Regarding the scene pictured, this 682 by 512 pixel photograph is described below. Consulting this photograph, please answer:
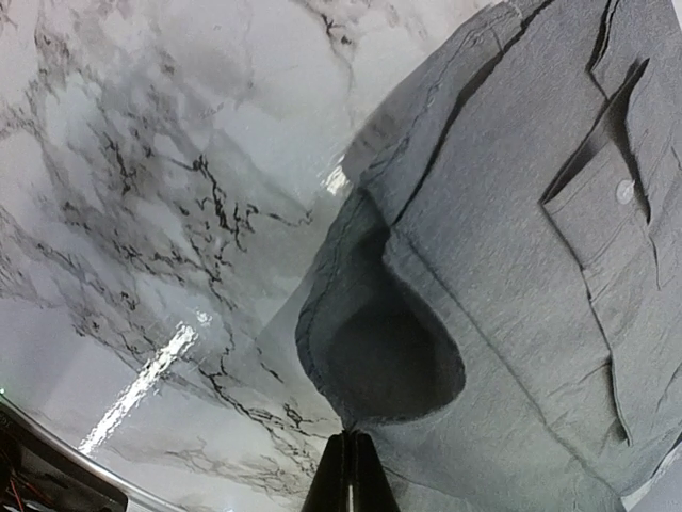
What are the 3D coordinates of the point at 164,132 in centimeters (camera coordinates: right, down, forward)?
(-6.2, -4.4, 10.6)

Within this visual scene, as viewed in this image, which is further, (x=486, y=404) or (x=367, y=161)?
(x=486, y=404)

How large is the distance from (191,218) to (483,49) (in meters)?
0.130

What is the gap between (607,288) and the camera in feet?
0.577

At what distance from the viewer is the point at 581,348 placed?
188 millimetres

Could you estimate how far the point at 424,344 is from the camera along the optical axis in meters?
0.159

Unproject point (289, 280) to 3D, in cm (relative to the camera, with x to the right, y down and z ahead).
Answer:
(-2.2, 0.6, 13.4)

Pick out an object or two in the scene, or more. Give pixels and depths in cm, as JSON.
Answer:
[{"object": "button", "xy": [623, 193], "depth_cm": 15.6}, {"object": "grey shirt", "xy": [512, 267], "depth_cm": 15.6}]

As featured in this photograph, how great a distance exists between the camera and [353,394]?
0.155 m

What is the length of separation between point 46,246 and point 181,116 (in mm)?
75

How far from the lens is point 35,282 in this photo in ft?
0.356

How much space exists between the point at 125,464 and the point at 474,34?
10.33 inches

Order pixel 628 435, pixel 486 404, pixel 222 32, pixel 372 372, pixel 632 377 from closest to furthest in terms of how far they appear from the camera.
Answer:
1. pixel 222 32
2. pixel 372 372
3. pixel 486 404
4. pixel 632 377
5. pixel 628 435

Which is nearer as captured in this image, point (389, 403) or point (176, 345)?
point (176, 345)

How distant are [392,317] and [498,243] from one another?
0.188ft

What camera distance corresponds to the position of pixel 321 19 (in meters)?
0.105

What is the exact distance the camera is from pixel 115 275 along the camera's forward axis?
117 mm

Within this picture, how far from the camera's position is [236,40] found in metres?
0.101
